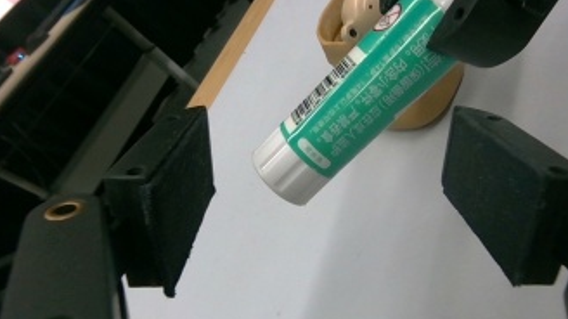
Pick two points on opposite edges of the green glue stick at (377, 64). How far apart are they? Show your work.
Actual size ≈ 2.3 cm
Edge pixels: (357, 45), (415, 100)
Apparent size = √((415 − 357)² + (100 − 45)²) = 80 px
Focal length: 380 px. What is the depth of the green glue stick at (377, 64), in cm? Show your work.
Depth = focal length × actual size ÷ apparent size = 380 × 2.3 ÷ 80 = 10.9 cm
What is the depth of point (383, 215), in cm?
22.3
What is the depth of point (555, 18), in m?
0.23
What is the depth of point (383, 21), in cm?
10.6
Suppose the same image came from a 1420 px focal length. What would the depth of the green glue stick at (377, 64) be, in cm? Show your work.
Depth = focal length × actual size ÷ apparent size = 1420 × 2.3 ÷ 80 = 40.8 cm
